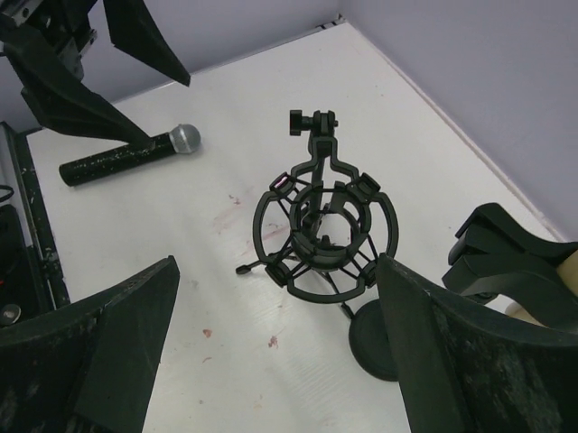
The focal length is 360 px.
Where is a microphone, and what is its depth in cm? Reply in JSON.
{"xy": [183, 140], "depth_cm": 59.2}
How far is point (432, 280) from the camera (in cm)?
52.9
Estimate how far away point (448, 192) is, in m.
0.60
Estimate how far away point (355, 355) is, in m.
0.48
